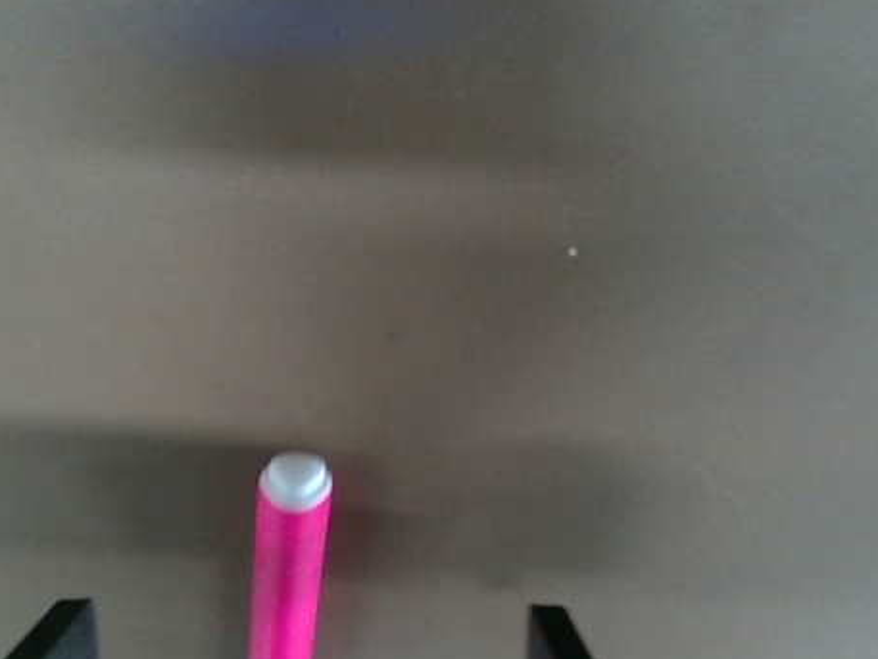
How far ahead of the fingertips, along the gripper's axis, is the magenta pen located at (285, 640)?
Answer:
Looks like 14 millimeters.
